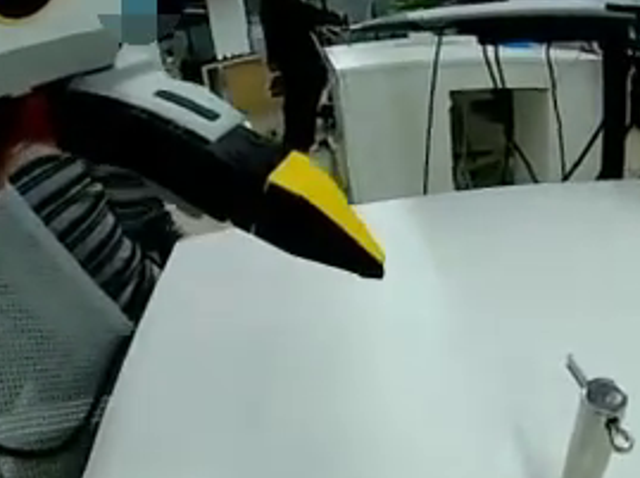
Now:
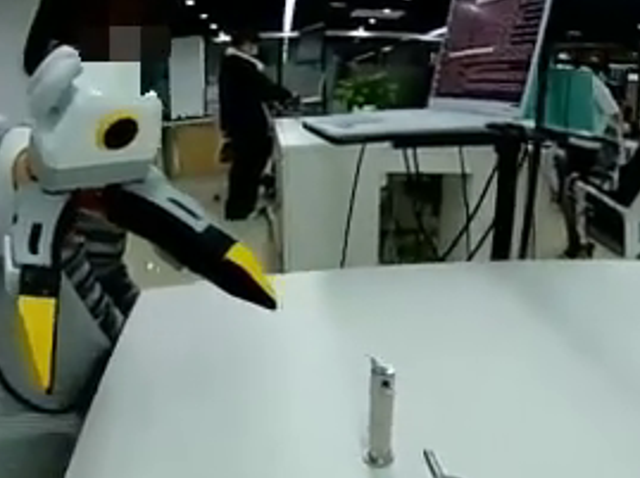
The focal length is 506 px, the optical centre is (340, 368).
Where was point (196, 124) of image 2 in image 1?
[243, 63]
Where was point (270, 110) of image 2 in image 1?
[319, 39]
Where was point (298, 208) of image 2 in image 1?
[363, 135]
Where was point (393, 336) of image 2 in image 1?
[538, 286]
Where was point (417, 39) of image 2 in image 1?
out of view
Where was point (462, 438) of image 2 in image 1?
out of view
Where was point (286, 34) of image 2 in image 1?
out of view
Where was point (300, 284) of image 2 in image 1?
[382, 213]
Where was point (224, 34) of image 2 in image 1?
out of view
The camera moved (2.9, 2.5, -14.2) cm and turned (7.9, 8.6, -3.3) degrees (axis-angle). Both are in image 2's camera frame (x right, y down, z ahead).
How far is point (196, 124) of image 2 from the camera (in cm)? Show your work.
In image 1: (243, 63)
Lens distortion: too large to triangulate
Estimated depth ~ 481.1 cm
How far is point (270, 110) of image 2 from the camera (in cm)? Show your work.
In image 1: (319, 39)
Lens distortion: too large to triangulate
Estimated depth ~ 337.2 cm
